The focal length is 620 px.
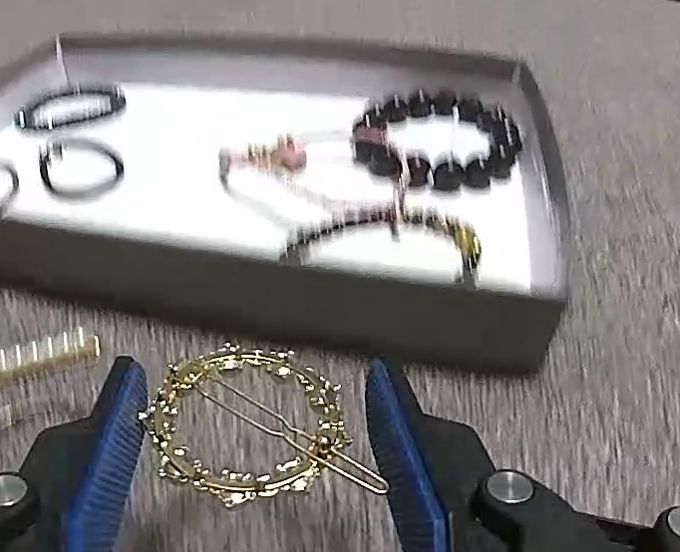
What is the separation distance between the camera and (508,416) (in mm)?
175

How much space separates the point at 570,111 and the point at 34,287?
29.9cm

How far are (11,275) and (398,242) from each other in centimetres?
14.9

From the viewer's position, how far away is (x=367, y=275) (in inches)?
6.85

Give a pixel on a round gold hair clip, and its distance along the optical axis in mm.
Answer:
[249,429], 169 mm

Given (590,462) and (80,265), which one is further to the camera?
(80,265)

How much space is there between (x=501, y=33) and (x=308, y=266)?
0.346 meters

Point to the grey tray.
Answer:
(219,305)

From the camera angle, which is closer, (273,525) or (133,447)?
(133,447)

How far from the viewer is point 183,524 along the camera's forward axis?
0.471 feet

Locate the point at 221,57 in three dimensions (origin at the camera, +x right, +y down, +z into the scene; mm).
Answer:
(-66, -126, 334)

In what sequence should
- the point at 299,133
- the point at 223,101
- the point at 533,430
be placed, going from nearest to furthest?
the point at 533,430, the point at 299,133, the point at 223,101

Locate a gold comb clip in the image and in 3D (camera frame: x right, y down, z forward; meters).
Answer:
[10,365], at (-0.105, 0.031, 0.177)

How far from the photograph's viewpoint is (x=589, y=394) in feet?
0.597

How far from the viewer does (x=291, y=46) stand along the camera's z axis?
0.325 metres

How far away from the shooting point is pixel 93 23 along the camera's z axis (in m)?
0.443

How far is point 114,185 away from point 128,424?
191 millimetres

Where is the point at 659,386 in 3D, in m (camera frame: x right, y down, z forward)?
(0.107, 0.038, 0.183)

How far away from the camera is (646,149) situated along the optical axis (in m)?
0.308

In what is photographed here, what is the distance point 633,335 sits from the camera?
0.664 ft
